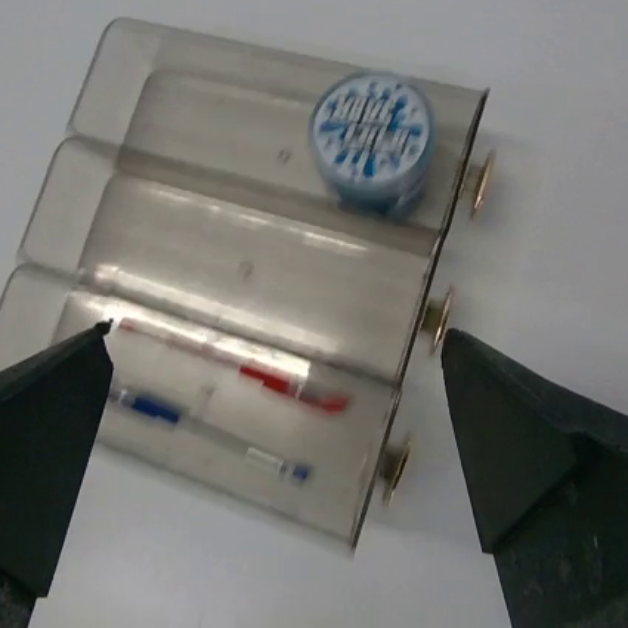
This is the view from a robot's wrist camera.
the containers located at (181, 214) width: 10.4in
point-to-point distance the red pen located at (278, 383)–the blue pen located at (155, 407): 3.1in
